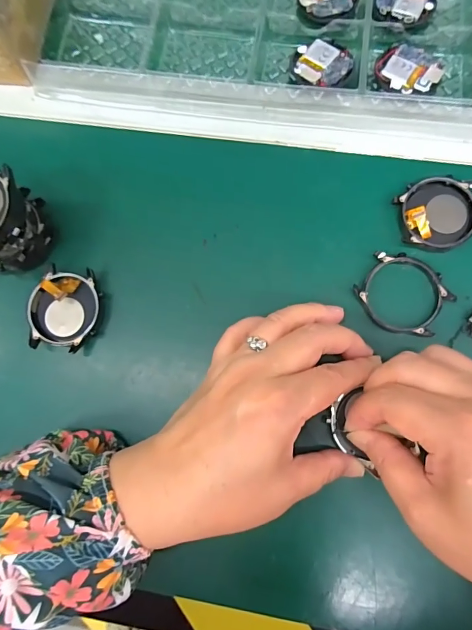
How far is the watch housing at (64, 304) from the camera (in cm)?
24.1
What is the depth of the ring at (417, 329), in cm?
23.4
